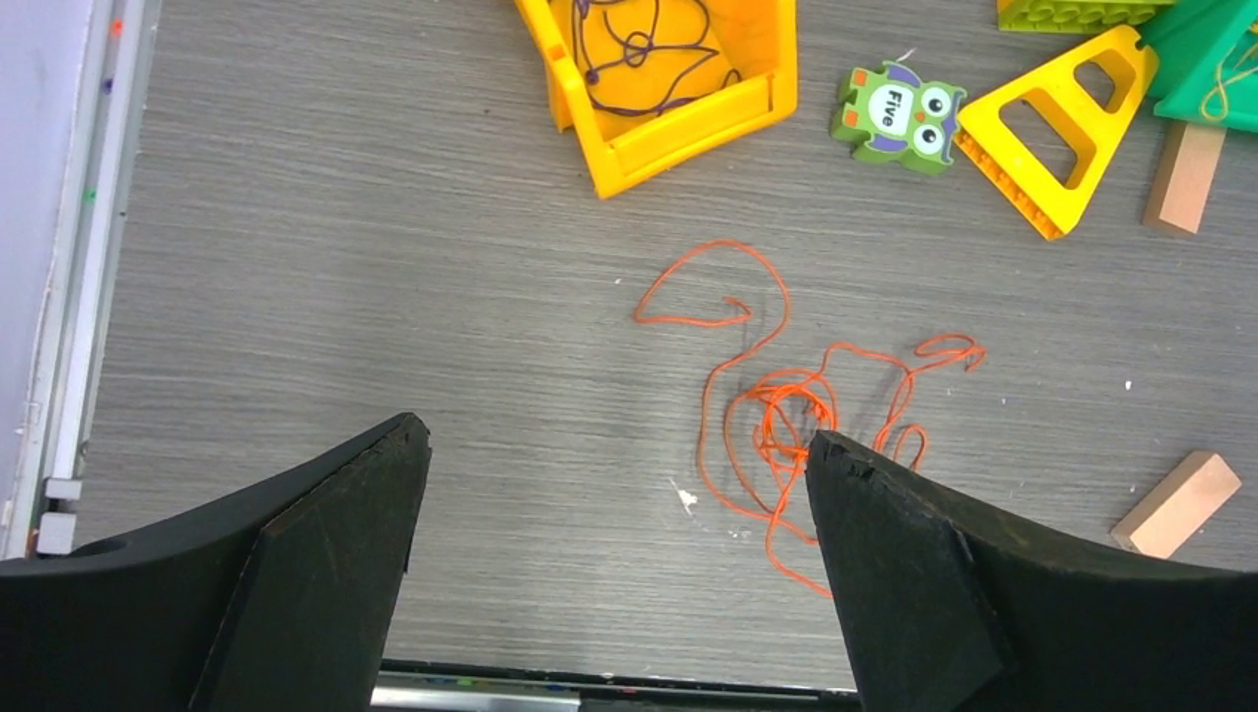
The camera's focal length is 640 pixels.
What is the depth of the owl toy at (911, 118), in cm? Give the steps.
Physical span ≈ 7.0 cm
Opposite edges: (840, 103), (957, 128)
Span in the image = √((957 − 840)² + (128 − 103)²) = 120 px
Depth = focal length × physical span / span in the image = 640 × 7.0 / 120 = 37.3 cm
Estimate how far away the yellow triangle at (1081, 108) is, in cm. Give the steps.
Physical span ≈ 12.2 cm
Opposite edges: (997, 188), (1145, 48)
Span in the image = √((1145 − 997)² + (188 − 48)²) = 204 px
Depth = focal length × physical span / span in the image = 640 × 12.2 / 204 = 38.3 cm
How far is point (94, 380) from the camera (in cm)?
34.0
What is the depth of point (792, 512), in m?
0.36
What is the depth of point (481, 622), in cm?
34.6
